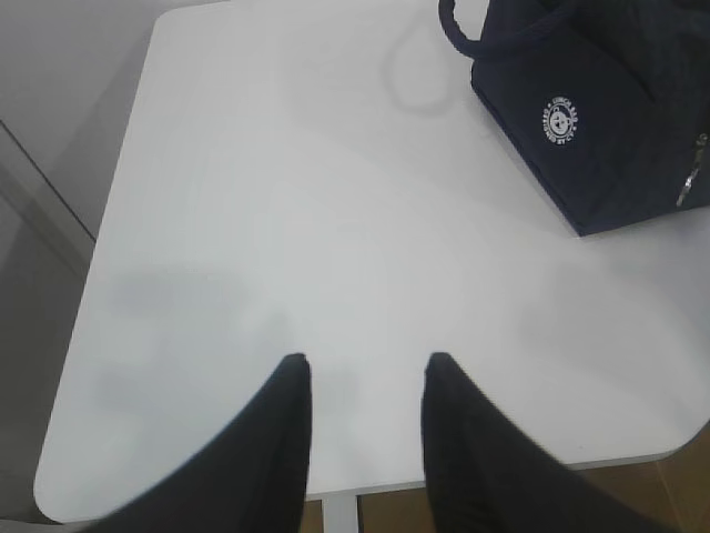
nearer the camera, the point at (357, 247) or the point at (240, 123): the point at (357, 247)
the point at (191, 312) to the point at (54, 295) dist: 0.551 m
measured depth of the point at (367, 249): 0.449 m
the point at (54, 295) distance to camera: 0.866 m
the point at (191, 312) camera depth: 0.434 m
